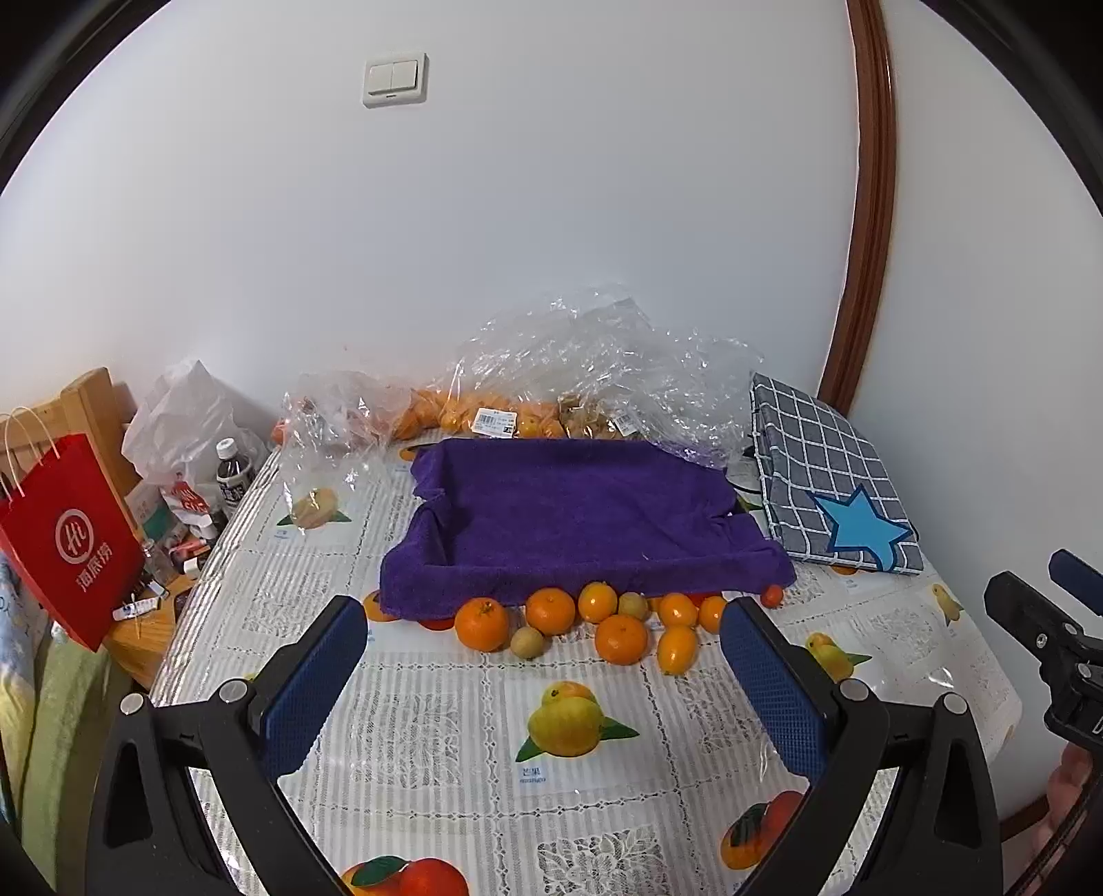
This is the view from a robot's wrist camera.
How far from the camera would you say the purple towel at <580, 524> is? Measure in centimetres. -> 43.6
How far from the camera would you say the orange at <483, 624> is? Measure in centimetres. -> 30.0
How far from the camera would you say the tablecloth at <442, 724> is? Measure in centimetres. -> 25.5
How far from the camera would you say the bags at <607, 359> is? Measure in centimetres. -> 56.9
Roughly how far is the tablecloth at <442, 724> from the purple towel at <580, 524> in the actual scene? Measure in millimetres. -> 245
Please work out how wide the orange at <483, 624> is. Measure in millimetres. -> 44
